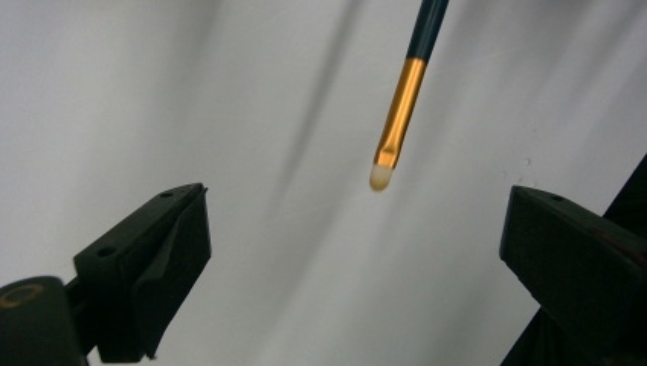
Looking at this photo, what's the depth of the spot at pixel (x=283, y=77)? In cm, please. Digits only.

17.9

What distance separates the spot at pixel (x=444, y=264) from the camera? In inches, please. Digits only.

8.0

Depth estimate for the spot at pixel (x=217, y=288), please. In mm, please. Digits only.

209

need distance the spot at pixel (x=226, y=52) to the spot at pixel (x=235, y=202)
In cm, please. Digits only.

8.3

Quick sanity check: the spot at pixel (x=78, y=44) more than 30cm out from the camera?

No

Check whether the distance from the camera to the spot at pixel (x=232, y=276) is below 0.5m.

Yes

